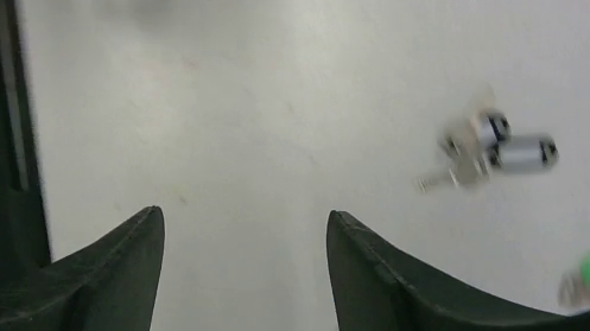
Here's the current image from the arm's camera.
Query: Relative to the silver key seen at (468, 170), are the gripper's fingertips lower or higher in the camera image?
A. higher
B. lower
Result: B
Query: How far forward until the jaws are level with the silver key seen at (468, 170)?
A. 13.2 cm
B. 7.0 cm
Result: A
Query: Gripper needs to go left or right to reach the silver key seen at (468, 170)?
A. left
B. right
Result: B
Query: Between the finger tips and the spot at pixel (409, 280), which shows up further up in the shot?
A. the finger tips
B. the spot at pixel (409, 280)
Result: A
